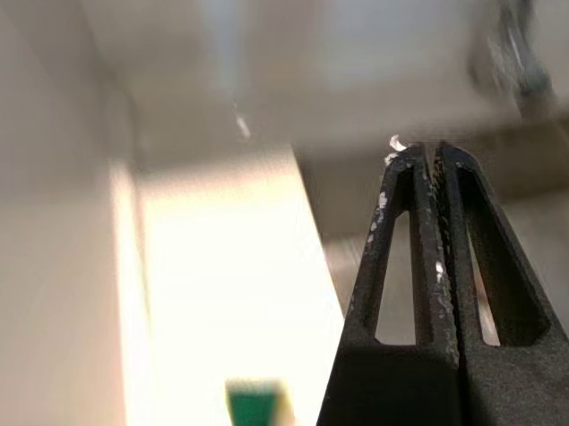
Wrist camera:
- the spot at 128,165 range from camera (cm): 56
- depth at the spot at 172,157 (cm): 61
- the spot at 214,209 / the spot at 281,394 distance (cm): 19
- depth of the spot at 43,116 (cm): 40
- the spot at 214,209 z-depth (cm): 58
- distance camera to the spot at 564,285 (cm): 74
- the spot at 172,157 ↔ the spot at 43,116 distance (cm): 22
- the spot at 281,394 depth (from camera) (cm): 48
